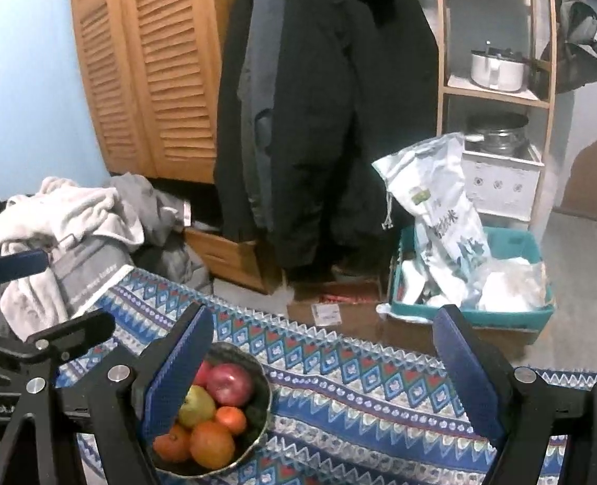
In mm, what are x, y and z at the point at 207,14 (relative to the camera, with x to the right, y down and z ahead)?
(-235, -545, 620)

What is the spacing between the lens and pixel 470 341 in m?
0.086

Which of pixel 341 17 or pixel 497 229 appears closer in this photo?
pixel 341 17

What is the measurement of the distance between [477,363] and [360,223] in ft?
2.238

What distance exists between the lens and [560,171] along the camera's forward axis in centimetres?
84.1

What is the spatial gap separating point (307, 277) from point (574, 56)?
99.5 centimetres

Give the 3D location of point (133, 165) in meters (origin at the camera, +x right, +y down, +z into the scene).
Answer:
(-0.632, -0.282, 1.087)

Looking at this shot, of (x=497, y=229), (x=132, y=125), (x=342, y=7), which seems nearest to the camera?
(x=342, y=7)

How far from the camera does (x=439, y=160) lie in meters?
0.620

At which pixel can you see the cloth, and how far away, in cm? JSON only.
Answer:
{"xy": [390, 435], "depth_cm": 38.2}

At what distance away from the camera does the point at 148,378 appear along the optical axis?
0.076 metres

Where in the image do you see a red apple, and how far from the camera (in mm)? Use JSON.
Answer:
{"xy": [231, 385], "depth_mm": 429}

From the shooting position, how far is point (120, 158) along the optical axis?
111.1 centimetres

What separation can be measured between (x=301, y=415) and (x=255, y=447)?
83 millimetres

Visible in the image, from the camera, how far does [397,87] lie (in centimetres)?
61.6

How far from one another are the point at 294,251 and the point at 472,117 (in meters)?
0.670

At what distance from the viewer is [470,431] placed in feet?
1.172

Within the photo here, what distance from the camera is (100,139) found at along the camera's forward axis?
1126mm

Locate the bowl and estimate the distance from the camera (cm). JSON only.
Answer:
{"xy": [262, 401], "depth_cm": 42.2}

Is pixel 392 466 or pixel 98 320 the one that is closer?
pixel 98 320
